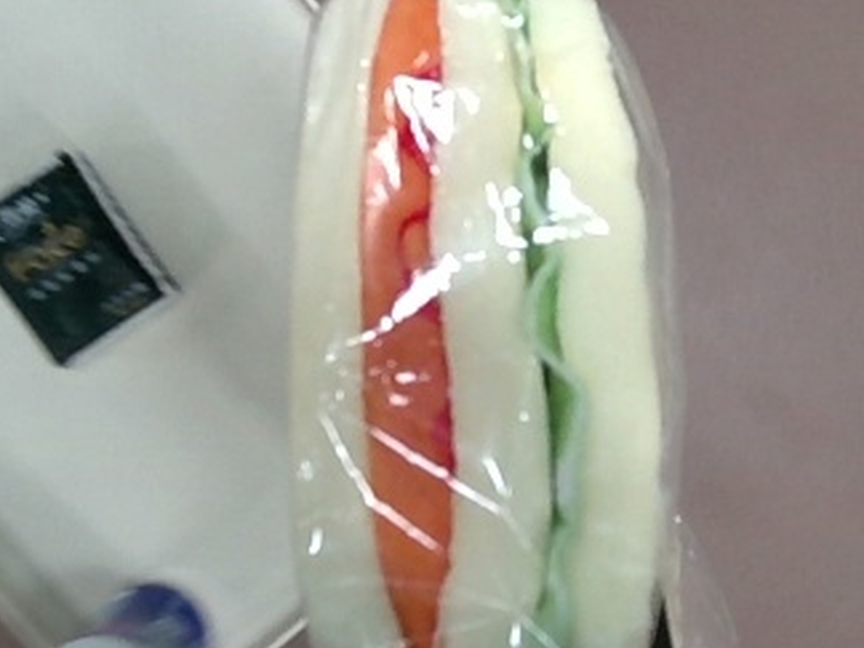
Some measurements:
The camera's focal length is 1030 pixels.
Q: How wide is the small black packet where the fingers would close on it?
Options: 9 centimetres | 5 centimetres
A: 5 centimetres
